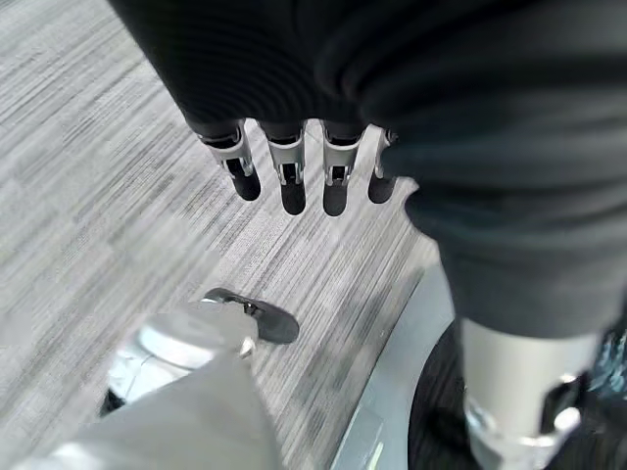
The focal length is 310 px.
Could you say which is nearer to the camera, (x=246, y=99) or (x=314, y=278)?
(x=246, y=99)

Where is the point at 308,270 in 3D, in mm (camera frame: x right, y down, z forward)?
(-24, 36, 614)

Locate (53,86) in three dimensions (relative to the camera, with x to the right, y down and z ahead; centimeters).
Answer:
(-48.7, -30.5, 55.1)

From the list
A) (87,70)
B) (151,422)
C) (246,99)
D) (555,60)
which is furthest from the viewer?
(87,70)

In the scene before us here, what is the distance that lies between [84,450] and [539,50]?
0.231m

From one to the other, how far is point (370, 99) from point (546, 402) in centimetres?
7.0

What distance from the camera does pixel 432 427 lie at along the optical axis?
0.383 metres

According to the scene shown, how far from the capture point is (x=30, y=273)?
502mm

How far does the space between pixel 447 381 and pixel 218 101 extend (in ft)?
1.428

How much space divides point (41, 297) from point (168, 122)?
37.5 cm

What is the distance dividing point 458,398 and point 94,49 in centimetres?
85.7

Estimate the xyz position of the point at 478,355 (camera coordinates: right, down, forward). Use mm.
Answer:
(35, 23, 67)

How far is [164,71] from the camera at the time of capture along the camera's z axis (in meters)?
0.074

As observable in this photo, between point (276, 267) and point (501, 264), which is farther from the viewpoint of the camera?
point (276, 267)

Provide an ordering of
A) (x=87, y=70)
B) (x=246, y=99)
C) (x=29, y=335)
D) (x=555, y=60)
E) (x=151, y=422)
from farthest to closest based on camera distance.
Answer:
(x=87, y=70)
(x=29, y=335)
(x=151, y=422)
(x=246, y=99)
(x=555, y=60)

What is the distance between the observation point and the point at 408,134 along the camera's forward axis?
2.14 inches

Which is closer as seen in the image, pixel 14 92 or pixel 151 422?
pixel 151 422

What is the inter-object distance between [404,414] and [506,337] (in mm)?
457

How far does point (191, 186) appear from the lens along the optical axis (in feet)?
1.910

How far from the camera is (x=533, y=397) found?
6.3cm

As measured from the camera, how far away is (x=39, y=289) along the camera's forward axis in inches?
19.78

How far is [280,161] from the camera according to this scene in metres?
0.157

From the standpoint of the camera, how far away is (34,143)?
531 millimetres
